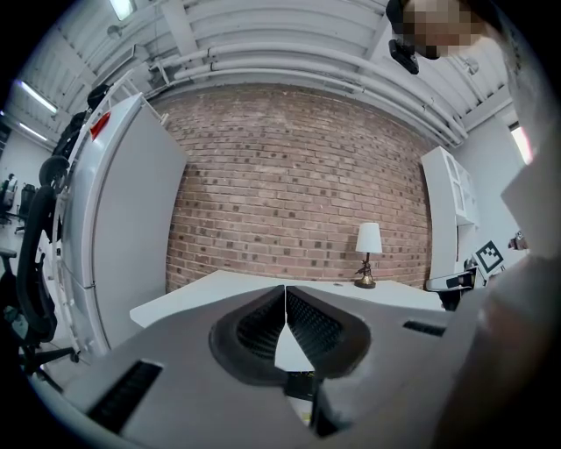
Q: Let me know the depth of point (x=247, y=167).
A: 33.2 inches
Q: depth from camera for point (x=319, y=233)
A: 32.0 inches
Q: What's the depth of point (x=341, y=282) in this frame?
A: 29.2 inches
